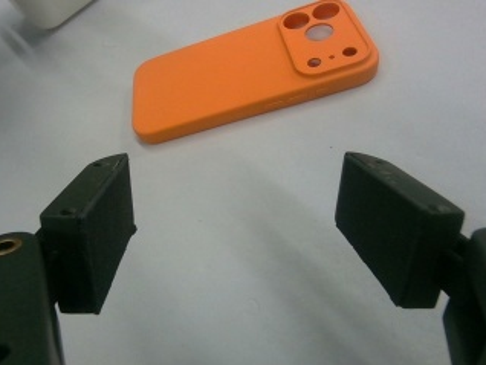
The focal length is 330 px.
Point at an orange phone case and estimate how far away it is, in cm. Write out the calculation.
Position in the image: (301, 57)
Endpoints: (133, 105), (367, 34)
Apparent size = sqrt((367 - 133)**2 + (105 - 34)**2) = 245 px
Real size ~ 15.0 cm
Distance from the camera = focal length * real size / apparent size = 330 * 15.0 / 245 = 20.2 cm
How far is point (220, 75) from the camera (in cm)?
21.3
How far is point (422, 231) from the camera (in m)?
0.07
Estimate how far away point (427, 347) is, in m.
0.12
